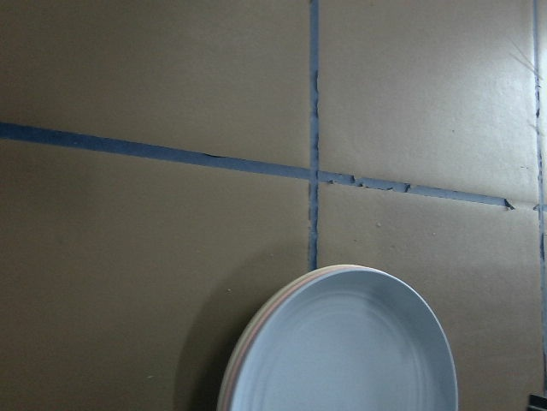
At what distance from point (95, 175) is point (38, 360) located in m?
0.122

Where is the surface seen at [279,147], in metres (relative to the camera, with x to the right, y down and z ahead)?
(0.006, -0.051, 0.342)

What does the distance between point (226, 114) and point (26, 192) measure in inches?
5.99

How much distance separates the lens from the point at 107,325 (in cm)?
26.7

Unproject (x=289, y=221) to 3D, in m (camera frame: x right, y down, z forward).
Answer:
(0.014, 0.012, 0.342)

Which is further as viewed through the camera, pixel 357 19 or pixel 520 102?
pixel 520 102

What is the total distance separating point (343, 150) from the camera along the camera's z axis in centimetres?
37.6

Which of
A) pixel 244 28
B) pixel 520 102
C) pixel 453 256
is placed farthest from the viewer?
pixel 520 102

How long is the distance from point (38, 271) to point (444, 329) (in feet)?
1.287

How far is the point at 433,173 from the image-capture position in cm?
43.7

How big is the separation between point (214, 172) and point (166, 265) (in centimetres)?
8.0

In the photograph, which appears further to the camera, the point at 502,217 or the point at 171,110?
the point at 502,217

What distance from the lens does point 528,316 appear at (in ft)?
1.672

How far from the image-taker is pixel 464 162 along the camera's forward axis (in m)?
0.465

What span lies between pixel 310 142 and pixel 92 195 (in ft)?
0.612

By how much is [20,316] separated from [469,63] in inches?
20.47

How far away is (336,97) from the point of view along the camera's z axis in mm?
376

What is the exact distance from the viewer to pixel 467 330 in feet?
1.473

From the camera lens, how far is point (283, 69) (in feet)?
1.144

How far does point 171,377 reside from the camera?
11.23 inches

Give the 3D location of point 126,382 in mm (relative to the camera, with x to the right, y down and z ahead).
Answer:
(-101, 119, 270)

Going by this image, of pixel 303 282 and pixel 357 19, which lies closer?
pixel 303 282

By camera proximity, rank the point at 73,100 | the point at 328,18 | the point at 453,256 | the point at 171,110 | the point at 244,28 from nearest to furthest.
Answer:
1. the point at 73,100
2. the point at 171,110
3. the point at 244,28
4. the point at 328,18
5. the point at 453,256
